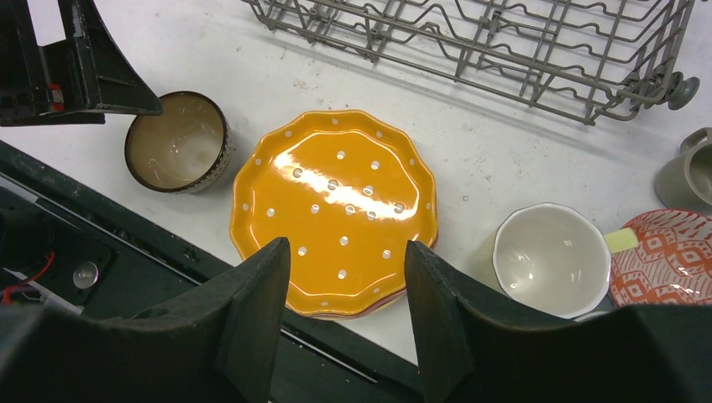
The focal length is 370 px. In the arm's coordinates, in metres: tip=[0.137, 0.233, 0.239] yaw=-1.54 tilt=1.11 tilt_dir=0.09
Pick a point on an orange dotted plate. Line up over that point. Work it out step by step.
Orange dotted plate: pixel (334, 182)
Spot straight below the gripper: (373, 269)
Gap right in the image ≈ -0.037 m
Gap up in the image ≈ 0.084 m
Image right, in the arm's axes = (cos(yaw), sin(yaw)) = (cos(-1.54), sin(-1.54)) = (0.031, -1.000)
Image up, in the arm's axes = (-sin(yaw), cos(yaw)) = (1.000, 0.031)
Move = gap right × image right + gap up × image up = -0.037 × (0.031, -1.000) + 0.084 × (1.000, 0.031) = (0.083, 0.040) m
Goal = tip + move = (0.137, 0.233) + (0.083, 0.040) = (0.220, 0.273) m
Distance to move = √(0.083² + 0.040²) = 0.092 m
Lined up already (within 0.02 m)? 0.092 ≥ 0.02, so no
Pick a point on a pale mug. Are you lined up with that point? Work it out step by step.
Pale mug: pixel (552, 248)
Spot straight below the gripper: (373, 269)
Gap right in the image ≈ 0.147 m
Gap up in the image ≈ 0.014 m
Image right, in the arm's axes = (cos(yaw), sin(yaw)) = (cos(-1.54), sin(-1.54)) = (0.031, -1.000)
Image up, in the arm's axes = (-sin(yaw), cos(yaw)) = (1.000, 0.031)
Move = gap right × image right + gap up × image up = 0.147 × (0.031, -1.000) + 0.014 × (1.000, 0.031) = (0.019, -0.147) m
Goal = tip + move = (0.137, 0.233) + (0.019, -0.147) = (0.156, 0.086) m
Distance to move = √(0.019² + (-0.147)²) = 0.148 m
Lined up (within 0.02 m)? 0.148 ≥ 0.02, so no
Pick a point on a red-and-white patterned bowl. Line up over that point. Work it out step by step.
Red-and-white patterned bowl: pixel (661, 272)
Spot straight below the gripper: (373, 269)
Gap right in the image ≈ 0.272 m
Gap up in the image ≈ -0.002 m
Image right, in the arm's axes = (cos(yaw), sin(yaw)) = (cos(-1.54), sin(-1.54)) = (0.031, -1.000)
Image up, in the arm's axes = (-sin(yaw), cos(yaw)) = (1.000, 0.031)
Move = gap right × image right + gap up × image up = 0.272 × (0.031, -1.000) + (-0.002) × (1.000, 0.031) = (0.006, -0.272) m
Goal = tip + move = (0.137, 0.233) + (0.006, -0.272) = (0.143, -0.039) m
Distance to move = √(0.006² + (-0.272)²) = 0.272 m
Lined up already (within 0.02 m)? 0.272 ≥ 0.02, so no
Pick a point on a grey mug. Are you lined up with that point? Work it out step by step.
Grey mug: pixel (683, 180)
Spot straight below the gripper: (373, 269)
Gap right in the image ≈ 0.282 m
Gap up in the image ≈ 0.078 m
Image right, in the arm's axes = (cos(yaw), sin(yaw)) = (cos(-1.54), sin(-1.54)) = (0.031, -1.000)
Image up, in the arm's axes = (-sin(yaw), cos(yaw)) = (1.000, 0.031)
Move = gap right × image right + gap up × image up = 0.282 × (0.031, -1.000) + 0.078 × (1.000, 0.031) = (0.087, -0.280) m
Goal = tip + move = (0.137, 0.233) + (0.087, -0.280) = (0.224, -0.047) m
Distance to move = √(0.087² + (-0.280)²) = 0.293 m
Lined up (within 0.02 m)? 0.293 ≥ 0.02, so no
